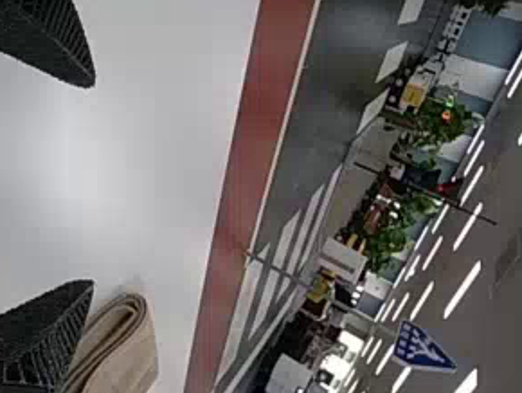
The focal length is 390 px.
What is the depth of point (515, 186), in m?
6.452
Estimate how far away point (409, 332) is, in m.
3.346
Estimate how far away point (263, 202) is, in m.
3.676
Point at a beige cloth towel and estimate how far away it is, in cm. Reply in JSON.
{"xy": [114, 365], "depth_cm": 48.3}
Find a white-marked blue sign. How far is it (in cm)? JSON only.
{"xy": [418, 354], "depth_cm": 314.1}
